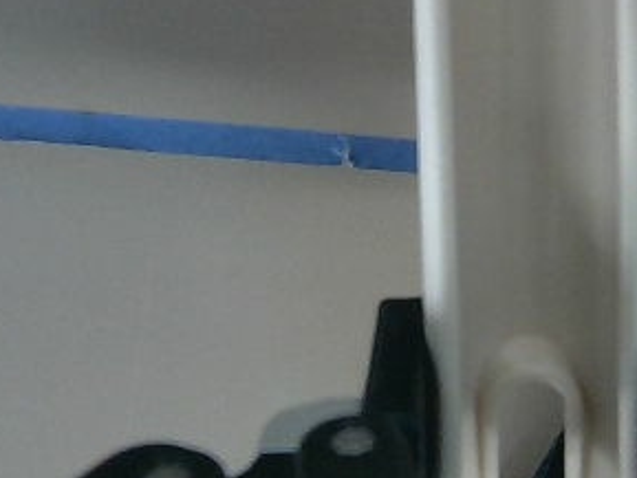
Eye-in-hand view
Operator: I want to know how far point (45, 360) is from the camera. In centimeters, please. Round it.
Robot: I'd say 29 centimeters.
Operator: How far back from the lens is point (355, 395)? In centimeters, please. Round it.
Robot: About 29 centimeters.
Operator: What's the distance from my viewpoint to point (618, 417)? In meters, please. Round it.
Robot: Approximately 0.14 meters.
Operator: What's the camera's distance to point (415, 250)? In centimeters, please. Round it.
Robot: 27 centimeters or so.
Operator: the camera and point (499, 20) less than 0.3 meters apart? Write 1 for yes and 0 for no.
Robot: 1
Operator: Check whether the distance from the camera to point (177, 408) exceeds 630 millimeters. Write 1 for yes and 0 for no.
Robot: 0
